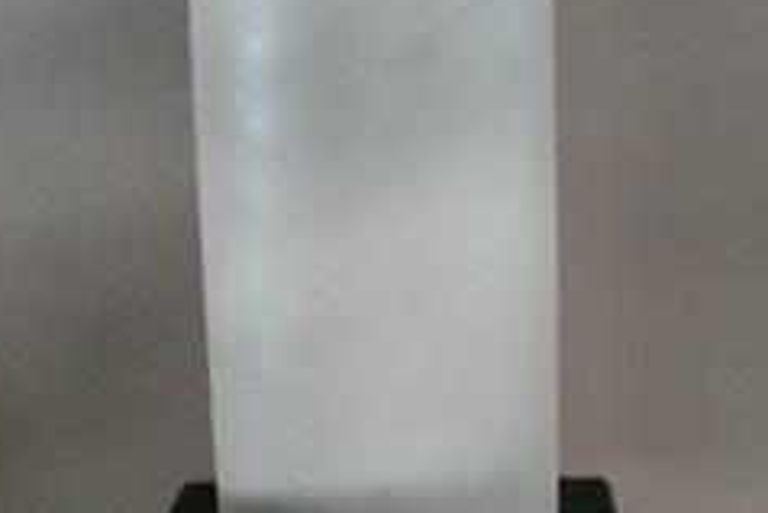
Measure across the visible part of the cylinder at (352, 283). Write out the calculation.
Actual size ~ 3.6 cm
Endpoints: (206, 287), (552, 278)
Size in the image = sqrt((552 - 206)**2 + (287 - 278)**2) = 346 px
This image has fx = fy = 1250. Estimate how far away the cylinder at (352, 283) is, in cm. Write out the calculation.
Distance from the camera = focal length * actual size / size in the image = 1250 * 3.6 / 346 = 13.0 cm
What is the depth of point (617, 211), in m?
0.251
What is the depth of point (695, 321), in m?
0.252
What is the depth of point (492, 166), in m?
0.127
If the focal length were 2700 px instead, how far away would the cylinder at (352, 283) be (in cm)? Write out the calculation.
Distance from the camera = focal length * actual size / size in the image = 2700 * 3.6 / 346 = 28.1 cm
